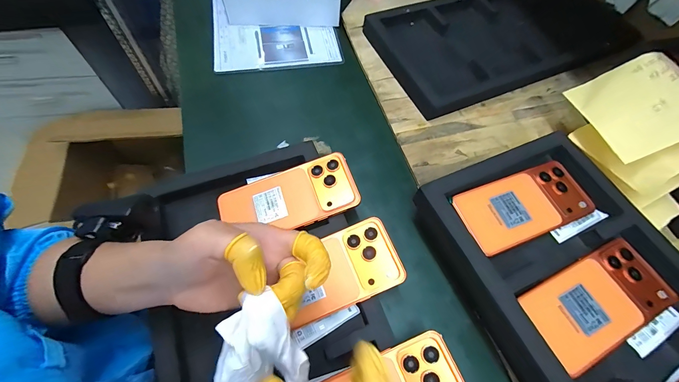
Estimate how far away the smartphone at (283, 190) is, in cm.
34.8
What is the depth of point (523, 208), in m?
0.335
